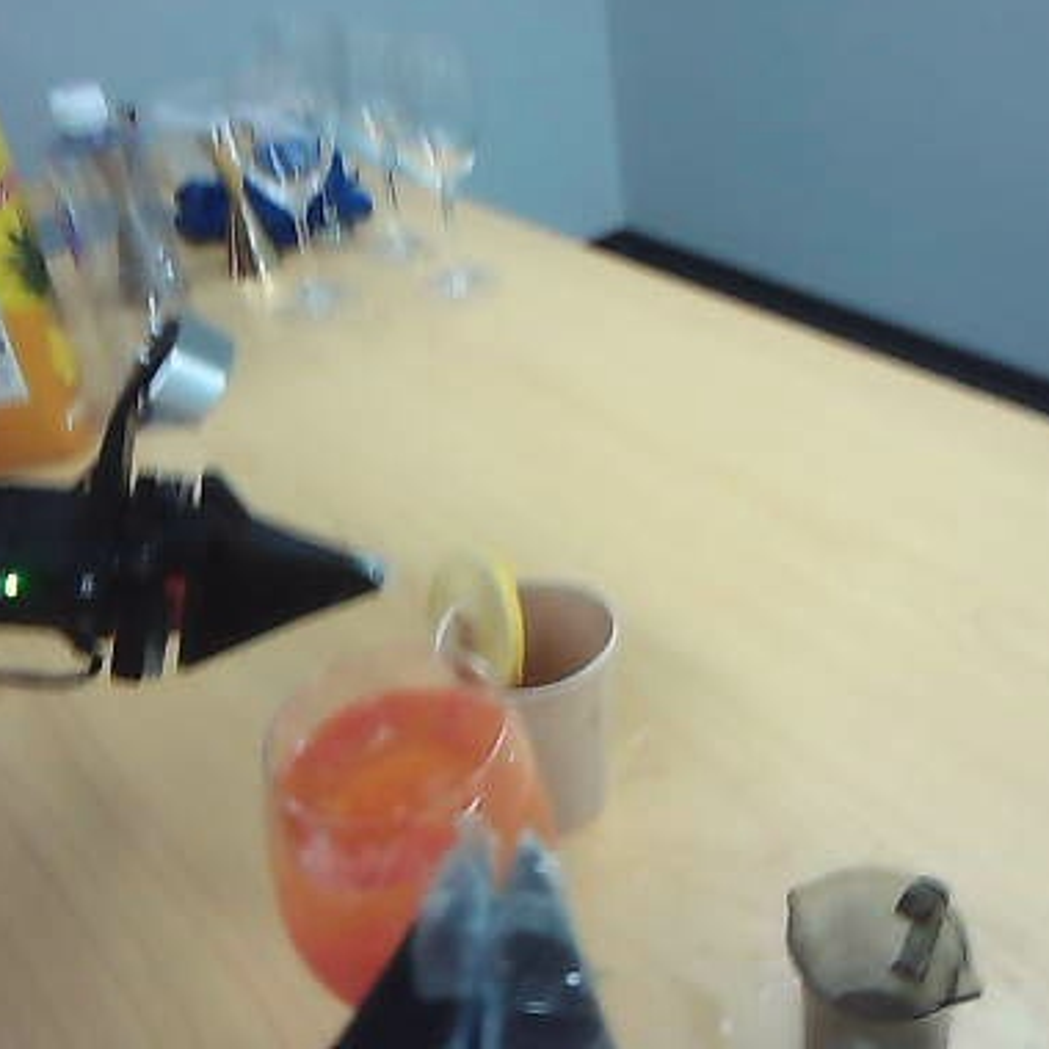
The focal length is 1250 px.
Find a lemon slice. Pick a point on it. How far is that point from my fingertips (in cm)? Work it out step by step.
Where the fingertips would meet: at (503, 871), depth ≈ 9.6 cm
Lemon slice: at (478, 619), depth ≈ 53.4 cm
Ahead = object depth − fingertip depth = 53.4 − 9.6 = 43.8 cm
Right of the fingertips ≈ -5.1 cm
Down from the fingertips ≈ 6.4 cm
Straight-line distance = √(ahead² + right² + down²) = √(43.8² + (-5.1)² + 6.4²) = 44.6 cm
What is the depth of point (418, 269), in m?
1.09
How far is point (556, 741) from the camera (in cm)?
50.8
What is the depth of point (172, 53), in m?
2.15
